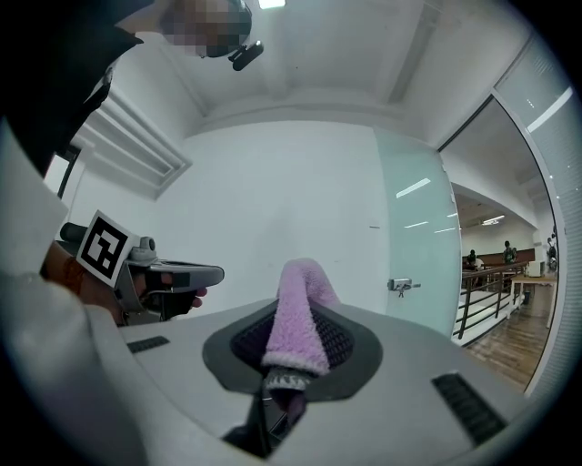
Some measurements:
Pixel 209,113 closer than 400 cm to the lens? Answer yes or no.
Yes.
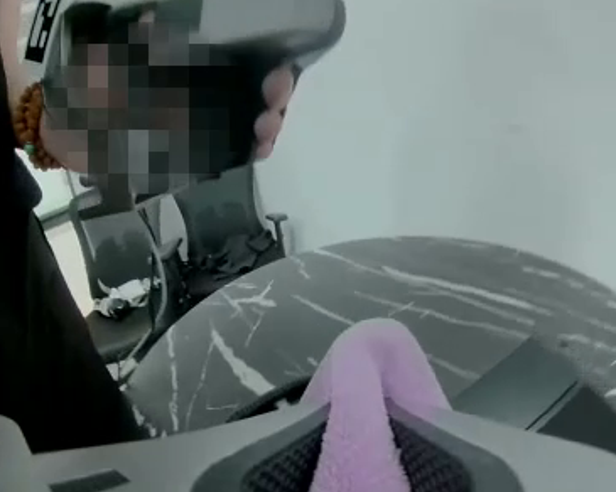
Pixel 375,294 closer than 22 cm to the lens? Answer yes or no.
No.
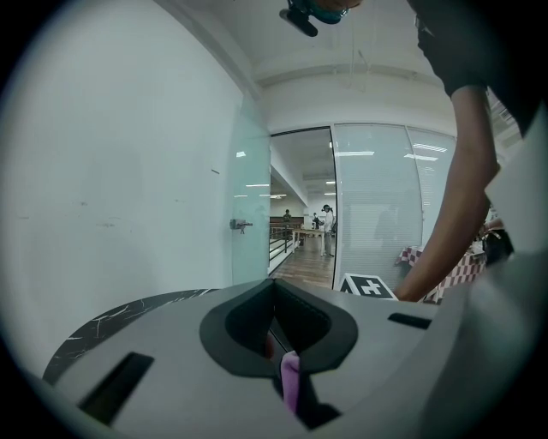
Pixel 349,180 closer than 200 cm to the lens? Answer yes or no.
Yes.
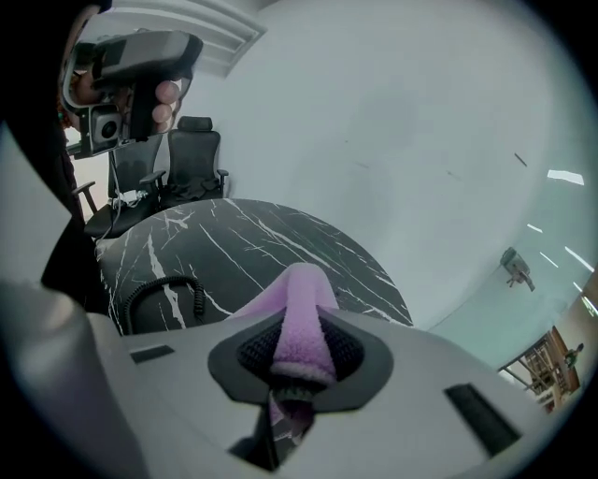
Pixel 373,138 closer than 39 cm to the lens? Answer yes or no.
No.
